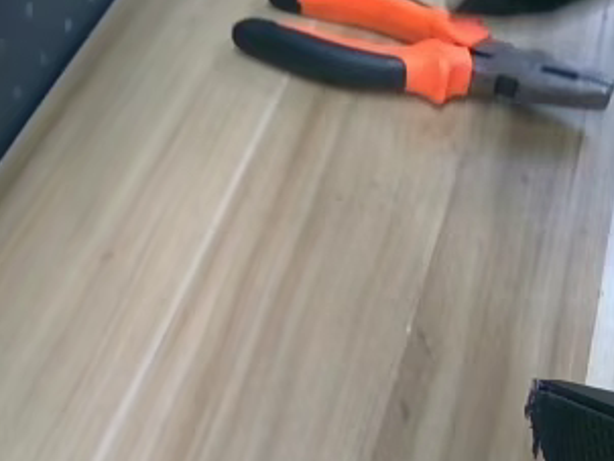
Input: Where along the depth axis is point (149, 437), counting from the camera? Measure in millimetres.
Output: 234mm
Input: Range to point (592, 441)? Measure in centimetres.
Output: 9cm
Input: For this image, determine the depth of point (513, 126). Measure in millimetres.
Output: 330mm
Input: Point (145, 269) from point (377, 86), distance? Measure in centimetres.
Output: 12cm
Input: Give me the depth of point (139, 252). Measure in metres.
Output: 0.28m
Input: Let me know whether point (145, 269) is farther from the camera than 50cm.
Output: No
